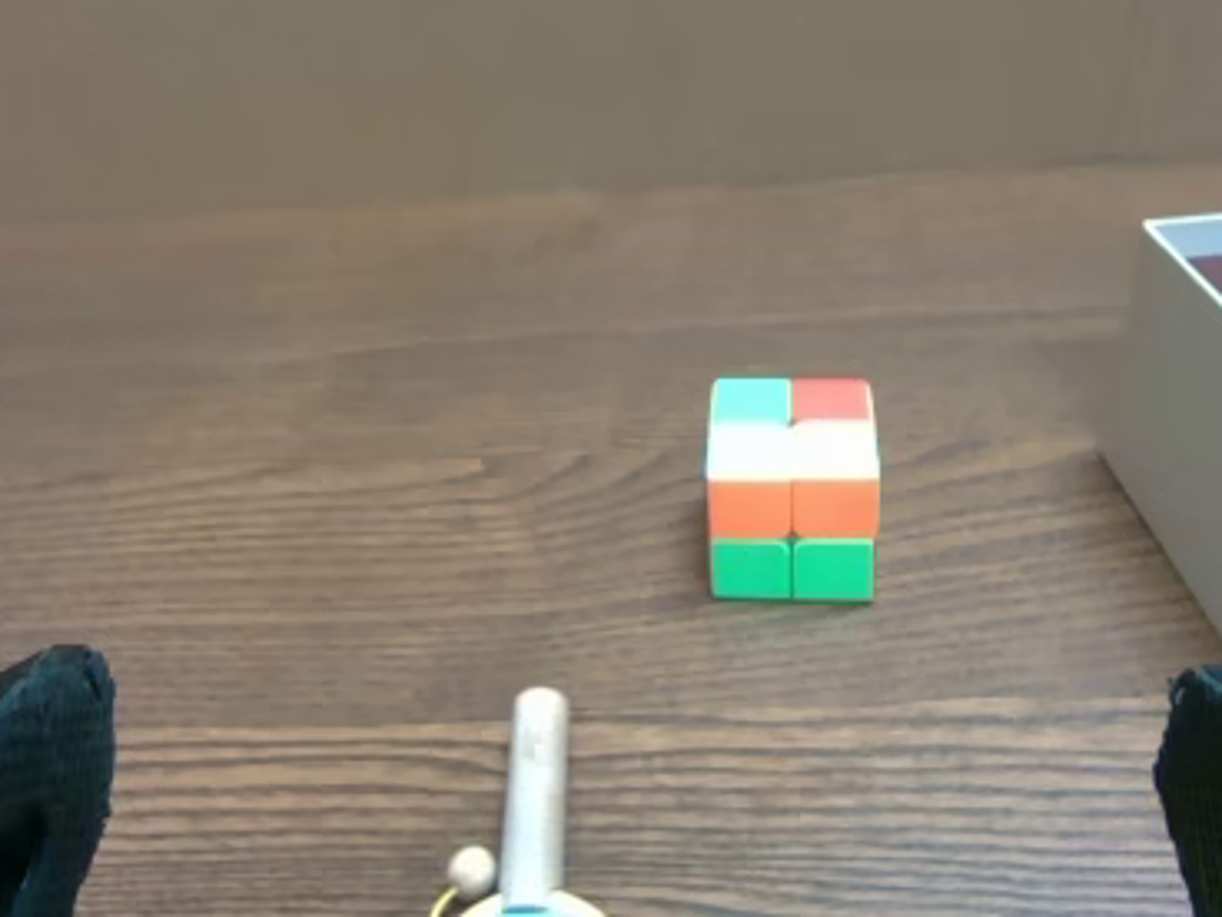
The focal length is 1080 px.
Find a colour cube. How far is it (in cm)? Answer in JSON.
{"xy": [791, 430], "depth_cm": 32.0}
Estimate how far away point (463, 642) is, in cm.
32.4
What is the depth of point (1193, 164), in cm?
58.7
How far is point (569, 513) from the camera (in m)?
0.37
